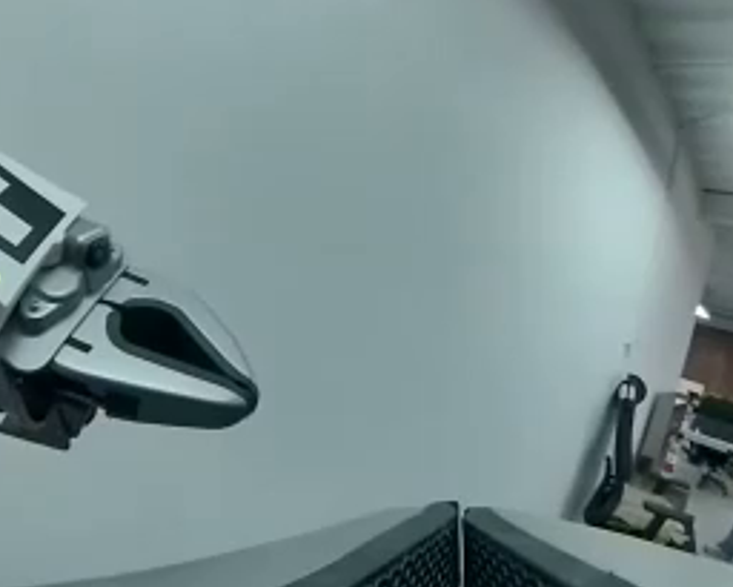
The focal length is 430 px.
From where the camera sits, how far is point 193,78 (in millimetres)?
584

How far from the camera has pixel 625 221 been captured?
1597 mm

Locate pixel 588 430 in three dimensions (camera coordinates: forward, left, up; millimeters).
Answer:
(1814, -1029, -665)

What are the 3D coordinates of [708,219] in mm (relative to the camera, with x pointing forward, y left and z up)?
(2453, -2408, 552)

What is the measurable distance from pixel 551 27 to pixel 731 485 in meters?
6.098

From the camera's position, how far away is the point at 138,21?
1.703 ft

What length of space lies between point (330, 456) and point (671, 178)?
7.280ft

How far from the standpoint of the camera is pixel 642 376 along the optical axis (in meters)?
2.259

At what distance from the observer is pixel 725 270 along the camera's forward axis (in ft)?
11.921

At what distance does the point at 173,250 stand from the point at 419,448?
74.8 cm

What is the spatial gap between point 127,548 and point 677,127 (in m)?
2.716

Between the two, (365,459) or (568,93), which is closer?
(365,459)

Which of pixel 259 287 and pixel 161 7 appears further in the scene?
pixel 259 287

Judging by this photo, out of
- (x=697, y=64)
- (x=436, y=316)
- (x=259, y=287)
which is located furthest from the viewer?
(x=697, y=64)

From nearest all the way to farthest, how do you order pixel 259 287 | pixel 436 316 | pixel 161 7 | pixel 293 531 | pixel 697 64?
pixel 161 7, pixel 259 287, pixel 293 531, pixel 436 316, pixel 697 64

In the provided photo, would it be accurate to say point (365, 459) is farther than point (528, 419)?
No

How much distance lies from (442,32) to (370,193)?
0.385 metres

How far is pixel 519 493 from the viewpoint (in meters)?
1.481

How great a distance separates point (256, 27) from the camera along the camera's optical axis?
0.614 metres

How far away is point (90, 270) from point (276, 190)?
488 mm

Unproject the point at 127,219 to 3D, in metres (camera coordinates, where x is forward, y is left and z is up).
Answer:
(0.580, 0.331, 0.100)

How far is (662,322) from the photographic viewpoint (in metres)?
2.302

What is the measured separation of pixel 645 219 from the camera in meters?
1.747
